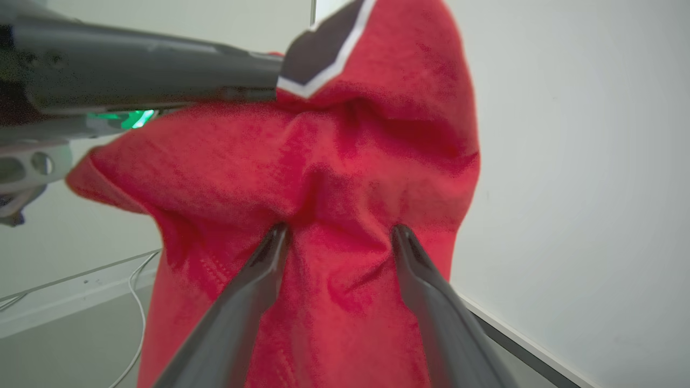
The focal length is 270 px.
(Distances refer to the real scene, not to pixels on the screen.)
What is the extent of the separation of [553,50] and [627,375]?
674 mm

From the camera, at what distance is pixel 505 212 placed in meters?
0.627

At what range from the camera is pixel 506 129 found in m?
0.583

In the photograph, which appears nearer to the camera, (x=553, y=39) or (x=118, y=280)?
(x=553, y=39)

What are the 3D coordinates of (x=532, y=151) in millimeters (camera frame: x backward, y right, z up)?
(-551, 407, 137)

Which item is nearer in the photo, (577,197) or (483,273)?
(577,197)

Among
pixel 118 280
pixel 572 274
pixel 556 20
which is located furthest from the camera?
pixel 118 280

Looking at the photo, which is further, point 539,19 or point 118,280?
point 118,280

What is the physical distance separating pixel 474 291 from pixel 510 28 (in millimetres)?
647

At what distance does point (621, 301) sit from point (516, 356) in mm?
293

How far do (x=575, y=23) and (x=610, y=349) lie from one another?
0.648 meters

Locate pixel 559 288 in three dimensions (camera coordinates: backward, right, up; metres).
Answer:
(-0.569, 0.484, -0.165)

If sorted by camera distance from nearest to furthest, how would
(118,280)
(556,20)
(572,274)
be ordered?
(556,20)
(572,274)
(118,280)

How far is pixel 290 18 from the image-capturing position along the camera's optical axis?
0.667 metres

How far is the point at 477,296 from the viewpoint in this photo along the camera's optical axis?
0.739 m

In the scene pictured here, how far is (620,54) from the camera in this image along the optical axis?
40.6 cm

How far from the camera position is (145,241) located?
628mm

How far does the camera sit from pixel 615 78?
0.420 m

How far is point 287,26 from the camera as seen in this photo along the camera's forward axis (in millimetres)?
666

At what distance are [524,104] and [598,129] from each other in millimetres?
142

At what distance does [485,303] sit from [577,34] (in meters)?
0.641

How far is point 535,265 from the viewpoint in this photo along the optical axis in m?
0.599

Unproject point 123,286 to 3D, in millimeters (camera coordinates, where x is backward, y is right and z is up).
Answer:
(-628, -541, -176)
